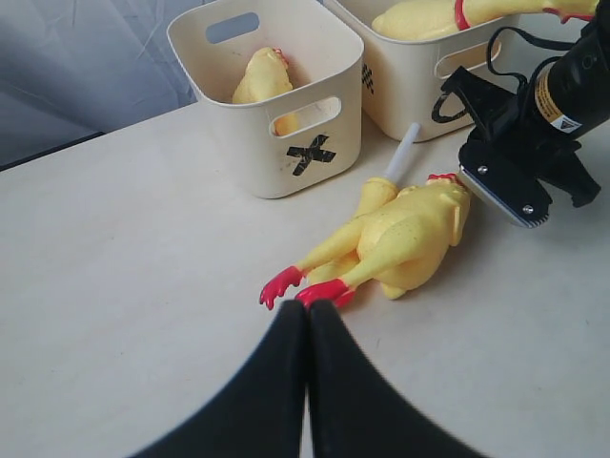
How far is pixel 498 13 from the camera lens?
18.85 inches

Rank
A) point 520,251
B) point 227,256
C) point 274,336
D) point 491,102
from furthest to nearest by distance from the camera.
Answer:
point 227,256 > point 520,251 > point 491,102 > point 274,336

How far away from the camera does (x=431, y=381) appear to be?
1.277 ft

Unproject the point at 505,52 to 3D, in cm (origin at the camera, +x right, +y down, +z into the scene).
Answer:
(22.4, -17.2, 52.5)

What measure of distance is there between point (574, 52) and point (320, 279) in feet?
0.871

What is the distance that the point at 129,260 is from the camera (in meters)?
0.520

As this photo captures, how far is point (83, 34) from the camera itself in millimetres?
746

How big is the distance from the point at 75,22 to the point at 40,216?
12.91 inches

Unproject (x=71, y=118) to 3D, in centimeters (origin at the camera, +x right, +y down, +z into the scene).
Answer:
(-45.5, -17.4, 93.0)

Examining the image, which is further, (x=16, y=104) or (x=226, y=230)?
(x=16, y=104)

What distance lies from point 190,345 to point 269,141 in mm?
211

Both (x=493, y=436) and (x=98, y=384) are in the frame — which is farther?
(x=98, y=384)

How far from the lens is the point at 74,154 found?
2.177ft

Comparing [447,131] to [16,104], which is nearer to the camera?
[447,131]

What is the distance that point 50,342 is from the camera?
0.463 m

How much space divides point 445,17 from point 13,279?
0.551 metres

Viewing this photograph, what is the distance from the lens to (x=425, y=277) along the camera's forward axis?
0.425 metres

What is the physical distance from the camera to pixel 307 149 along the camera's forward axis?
0.506 m

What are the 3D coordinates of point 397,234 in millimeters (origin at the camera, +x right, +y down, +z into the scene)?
(78, 22, 389)

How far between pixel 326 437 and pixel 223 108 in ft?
1.333

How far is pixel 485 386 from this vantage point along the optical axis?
0.381 metres

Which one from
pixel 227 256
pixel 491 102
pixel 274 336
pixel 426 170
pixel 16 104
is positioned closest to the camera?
pixel 274 336

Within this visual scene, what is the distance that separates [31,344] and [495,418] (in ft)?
1.396
